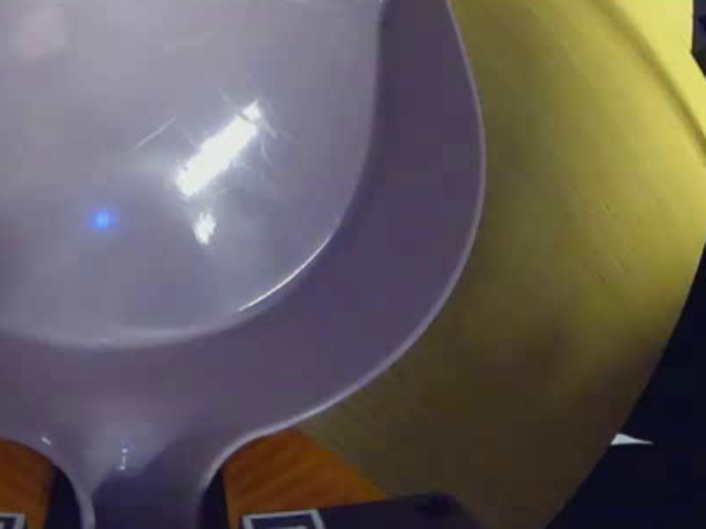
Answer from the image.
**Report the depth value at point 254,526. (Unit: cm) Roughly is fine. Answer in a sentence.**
Relative to the camera, point 254,526 sits at a depth of 8 cm.

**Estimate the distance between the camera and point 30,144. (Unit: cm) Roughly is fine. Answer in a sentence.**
Relative to the camera, point 30,144 sits at a depth of 12 cm.

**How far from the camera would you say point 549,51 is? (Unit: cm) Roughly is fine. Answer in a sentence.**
Measured from the camera, point 549,51 is 24 cm away.

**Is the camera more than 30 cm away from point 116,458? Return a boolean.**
False

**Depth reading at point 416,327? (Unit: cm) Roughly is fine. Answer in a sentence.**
The distance between the lens and point 416,327 is 14 cm.

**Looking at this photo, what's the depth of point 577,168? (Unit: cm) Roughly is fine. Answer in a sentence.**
The image puts point 577,168 at a depth of 25 cm.

